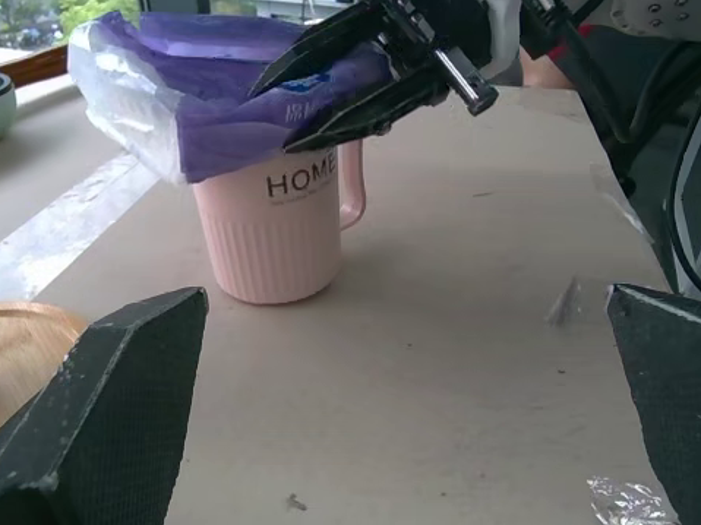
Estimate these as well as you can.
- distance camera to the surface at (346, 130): 24 cm
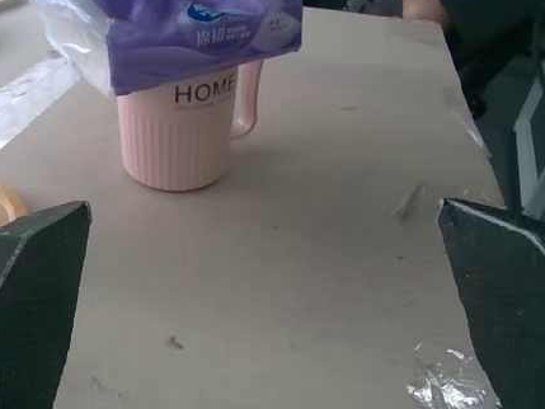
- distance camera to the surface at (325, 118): 43 cm
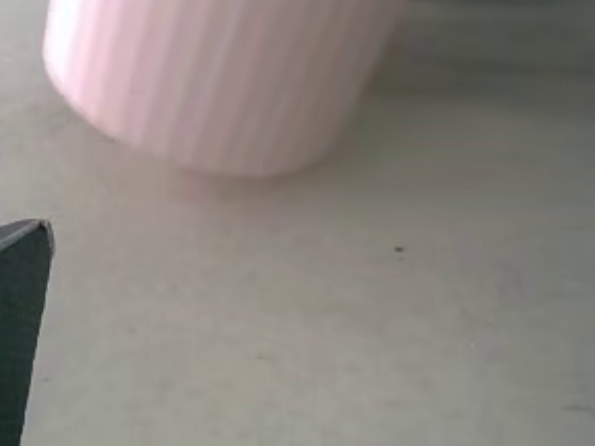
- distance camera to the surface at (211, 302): 17 cm
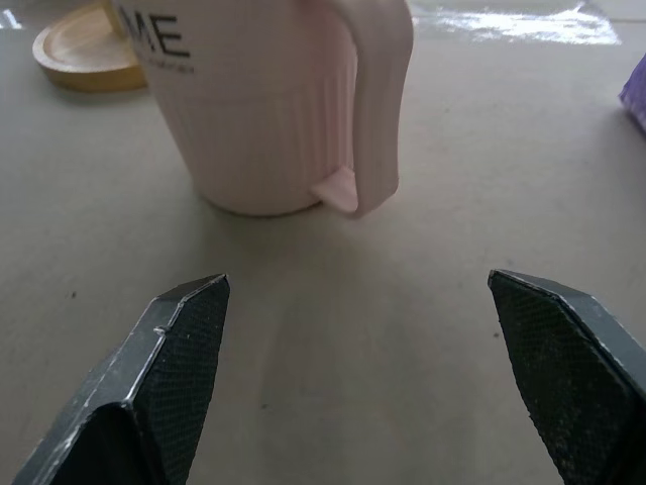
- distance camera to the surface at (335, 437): 11 cm
